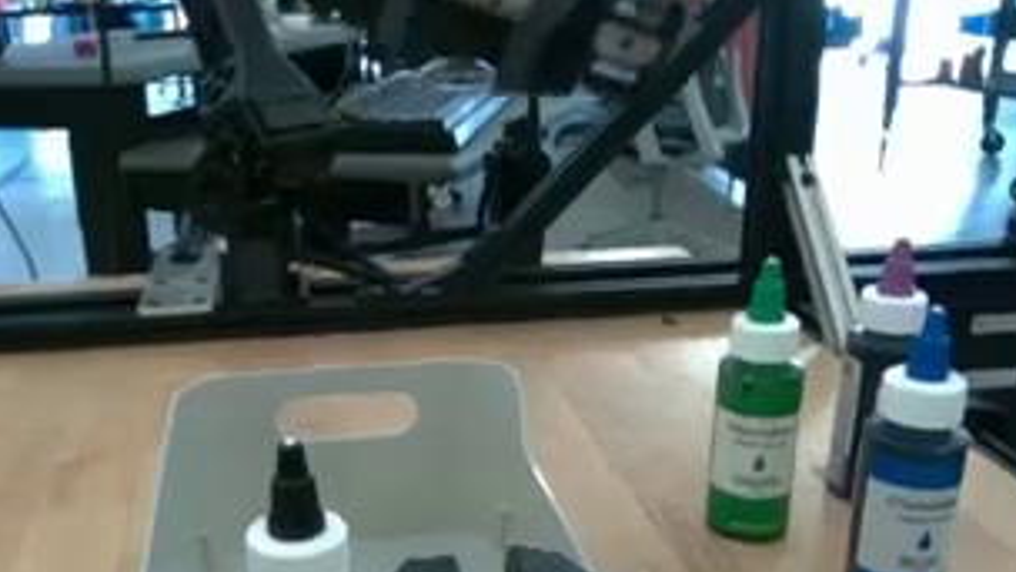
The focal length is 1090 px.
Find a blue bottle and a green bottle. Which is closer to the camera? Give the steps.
Blue bottle: at (914, 456), depth ≈ 38.3 cm
Green bottle: at (756, 372), depth ≈ 44.6 cm
Depths: 38.3 < 44.6
Answer: blue bottle
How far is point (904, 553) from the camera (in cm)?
39.4
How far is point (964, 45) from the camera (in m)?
3.938
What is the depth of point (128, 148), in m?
1.137
